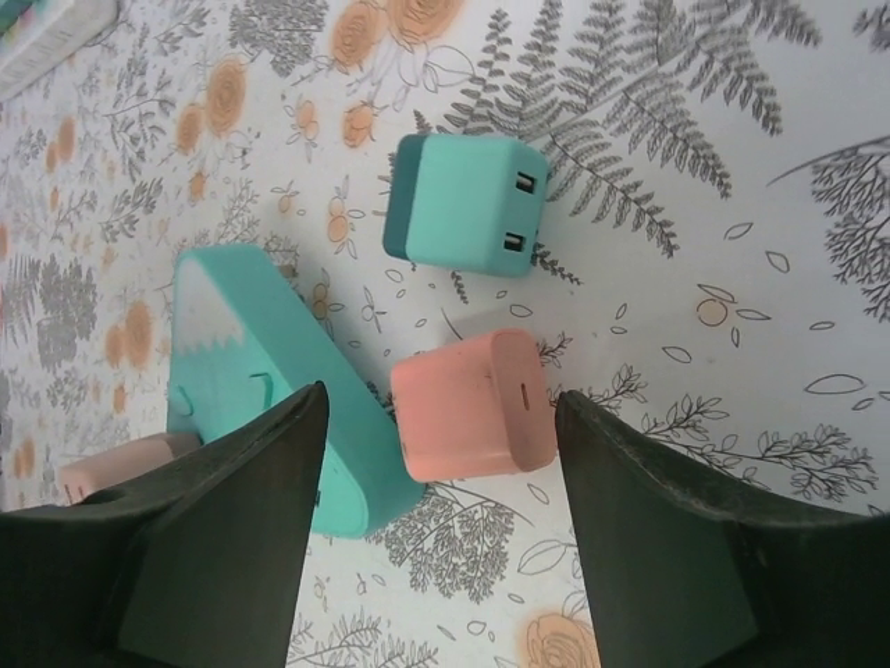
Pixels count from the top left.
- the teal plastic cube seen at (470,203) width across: 2 inches
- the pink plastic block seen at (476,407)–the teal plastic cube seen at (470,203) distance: 2 inches
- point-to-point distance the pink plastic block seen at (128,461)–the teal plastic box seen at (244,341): 3 inches
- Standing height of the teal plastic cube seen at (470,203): 1 inch
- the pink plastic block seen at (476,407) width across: 2 inches
